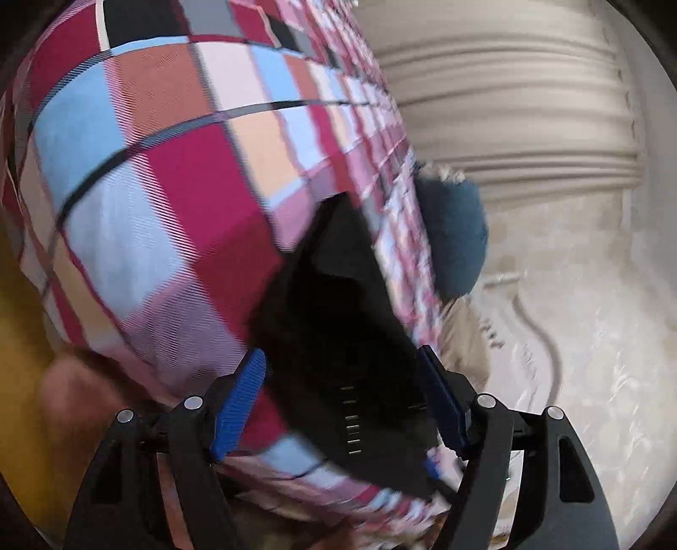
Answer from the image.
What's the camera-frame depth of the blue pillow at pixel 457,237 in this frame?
Somewhere near 926 mm.
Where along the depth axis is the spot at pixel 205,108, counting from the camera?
Close to 111 mm.
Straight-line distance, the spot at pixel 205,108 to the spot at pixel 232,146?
roughly 32 mm
